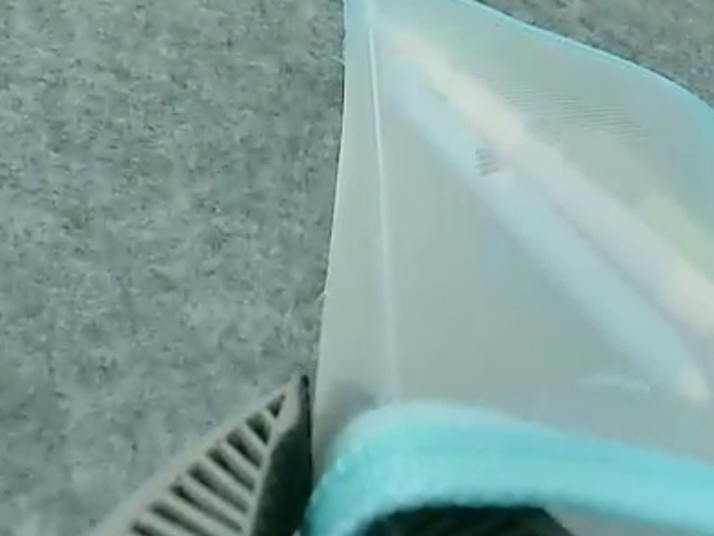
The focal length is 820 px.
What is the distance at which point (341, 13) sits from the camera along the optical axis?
27.9cm

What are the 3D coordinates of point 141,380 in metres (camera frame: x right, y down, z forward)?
(-0.054, 0.028, 0.209)

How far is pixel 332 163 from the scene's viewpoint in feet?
0.82

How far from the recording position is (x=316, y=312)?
0.23m

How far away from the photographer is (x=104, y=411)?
20.4 centimetres

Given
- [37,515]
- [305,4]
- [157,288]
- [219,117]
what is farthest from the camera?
[305,4]

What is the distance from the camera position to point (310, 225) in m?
0.24

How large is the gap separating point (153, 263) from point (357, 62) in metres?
0.09

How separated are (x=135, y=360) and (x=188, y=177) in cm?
5.7

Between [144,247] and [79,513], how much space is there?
71mm

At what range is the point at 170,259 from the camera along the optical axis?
0.742 feet

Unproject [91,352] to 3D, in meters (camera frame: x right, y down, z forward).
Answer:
(-0.066, 0.021, 0.210)

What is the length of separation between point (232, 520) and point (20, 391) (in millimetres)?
124

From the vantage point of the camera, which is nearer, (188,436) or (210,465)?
(210,465)

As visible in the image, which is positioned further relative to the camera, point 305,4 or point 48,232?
point 305,4

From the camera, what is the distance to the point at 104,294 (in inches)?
8.59

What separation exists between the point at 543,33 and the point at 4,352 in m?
0.20

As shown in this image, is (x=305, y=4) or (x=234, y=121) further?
(x=305, y=4)

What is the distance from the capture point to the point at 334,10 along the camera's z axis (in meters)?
0.28

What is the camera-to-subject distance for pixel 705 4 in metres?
0.32

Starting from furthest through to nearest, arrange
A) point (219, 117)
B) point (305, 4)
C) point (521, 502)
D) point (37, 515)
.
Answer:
point (305, 4)
point (219, 117)
point (37, 515)
point (521, 502)

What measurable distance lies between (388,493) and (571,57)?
21.7 centimetres

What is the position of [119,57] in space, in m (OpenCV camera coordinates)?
(-0.070, -0.062, 0.253)
